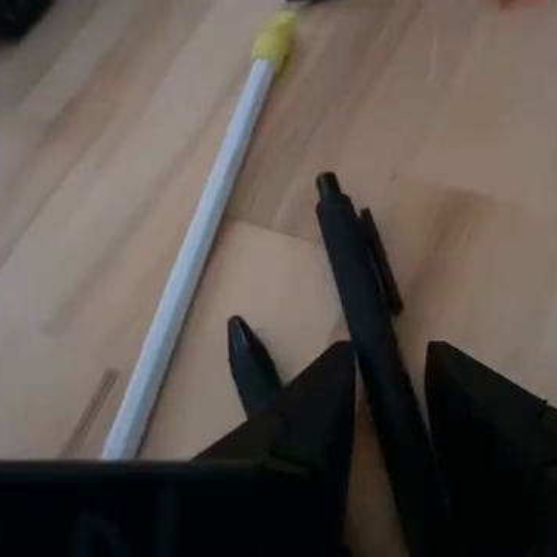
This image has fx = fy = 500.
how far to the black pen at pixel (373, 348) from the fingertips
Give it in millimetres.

7 mm

